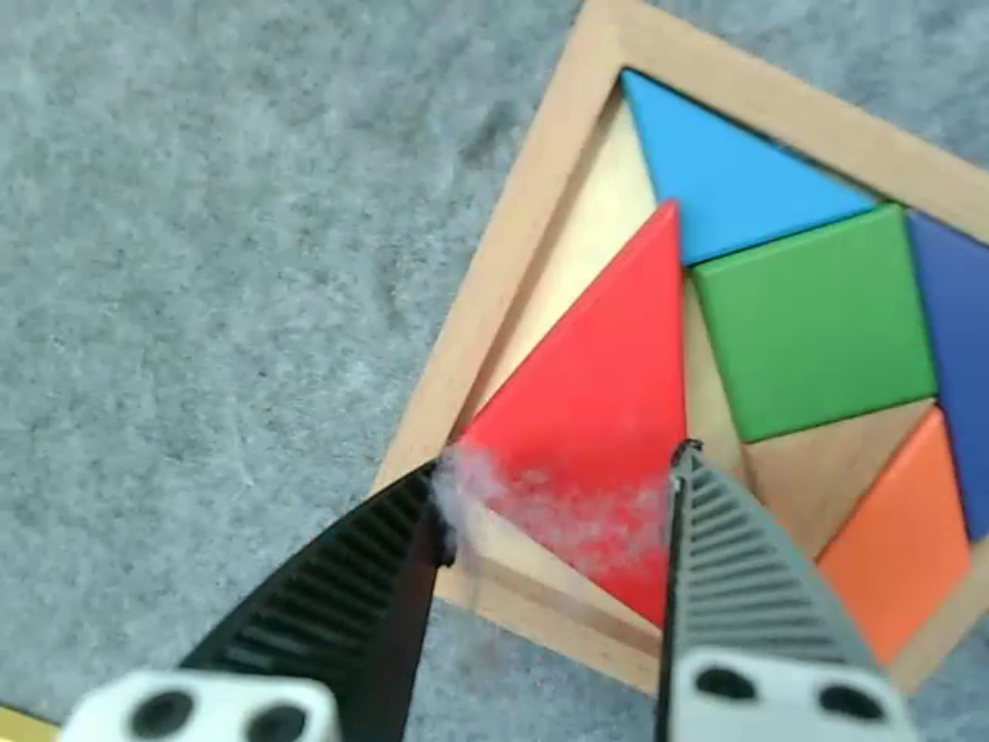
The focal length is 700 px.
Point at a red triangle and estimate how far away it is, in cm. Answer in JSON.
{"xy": [581, 432], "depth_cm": 11.9}
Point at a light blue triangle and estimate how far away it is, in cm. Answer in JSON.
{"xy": [747, 194], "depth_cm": 11.5}
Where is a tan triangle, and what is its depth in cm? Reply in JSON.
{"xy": [812, 475], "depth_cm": 13.0}
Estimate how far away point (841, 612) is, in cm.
8.3
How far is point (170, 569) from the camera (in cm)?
16.4
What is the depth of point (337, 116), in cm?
13.0
